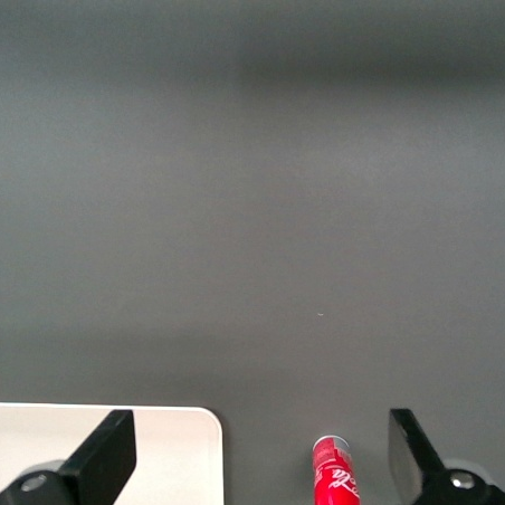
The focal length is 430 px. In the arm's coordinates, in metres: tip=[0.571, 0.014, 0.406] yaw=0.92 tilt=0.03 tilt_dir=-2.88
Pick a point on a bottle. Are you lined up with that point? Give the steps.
Bottle: pixel (334, 483)
Spot straight below the gripper: (286, 273)
Offset right in the image ≈ 0.054 m
Offset up in the image ≈ -0.230 m
Image right, in the arm's axes = (cos(yaw), sin(yaw)) = (cos(0.92), sin(0.92)) = (0.606, 0.796)
Image up, in the arm's axes = (-sin(yaw), cos(yaw)) = (-0.796, 0.606)
Move = offset right × image right + offset up × image up = 0.054 × (0.606, 0.796) + (-0.230) × (-0.796, 0.606) = (0.216, -0.096) m
Target = tip + move = (0.571, 0.014) + (0.216, -0.096) = (0.787, -0.082) m
Distance to move = √(0.216² + (-0.096)²) = 0.236 m
Lined up (within 0.02 m)? 0.236 ≥ 0.02, so no
